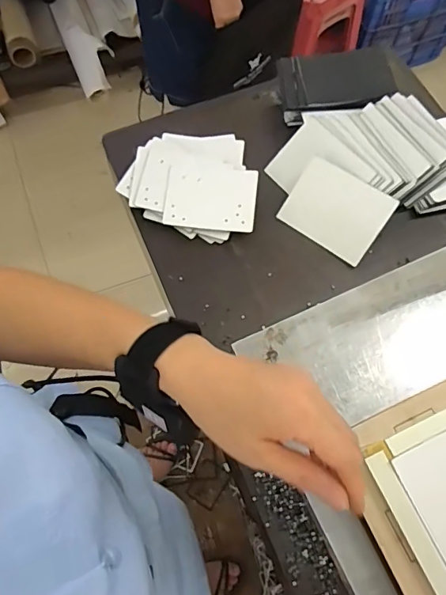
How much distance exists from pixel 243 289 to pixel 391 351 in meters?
0.165

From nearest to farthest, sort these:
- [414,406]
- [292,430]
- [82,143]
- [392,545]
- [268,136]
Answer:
1. [292,430]
2. [392,545]
3. [414,406]
4. [268,136]
5. [82,143]

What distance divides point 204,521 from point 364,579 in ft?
3.050

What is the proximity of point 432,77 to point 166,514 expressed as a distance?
7.354 feet

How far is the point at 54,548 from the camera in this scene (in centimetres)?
24.9

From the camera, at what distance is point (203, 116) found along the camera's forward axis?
0.587 m

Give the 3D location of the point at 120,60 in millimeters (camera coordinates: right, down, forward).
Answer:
(-365, -843, 1658)

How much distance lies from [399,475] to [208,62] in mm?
1037

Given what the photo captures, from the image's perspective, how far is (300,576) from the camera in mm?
405

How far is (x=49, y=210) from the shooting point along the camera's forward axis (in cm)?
171.6

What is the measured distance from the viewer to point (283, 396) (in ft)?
0.928

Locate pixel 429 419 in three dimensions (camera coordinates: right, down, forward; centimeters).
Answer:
(17.9, 10.5, 40.2)

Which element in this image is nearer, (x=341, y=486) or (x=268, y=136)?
(x=341, y=486)

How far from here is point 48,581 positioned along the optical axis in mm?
237

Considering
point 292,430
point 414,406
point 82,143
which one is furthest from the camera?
point 82,143

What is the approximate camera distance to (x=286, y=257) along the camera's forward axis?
52.8 cm

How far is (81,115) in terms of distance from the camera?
5.699ft

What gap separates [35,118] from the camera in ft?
5.680

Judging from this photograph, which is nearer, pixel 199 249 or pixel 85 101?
pixel 199 249

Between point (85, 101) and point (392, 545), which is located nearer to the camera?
point (392, 545)

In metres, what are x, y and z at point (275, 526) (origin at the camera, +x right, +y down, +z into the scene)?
(0.047, 0.207, 0.420)

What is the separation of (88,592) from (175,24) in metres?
1.070

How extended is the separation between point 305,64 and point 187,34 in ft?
1.825
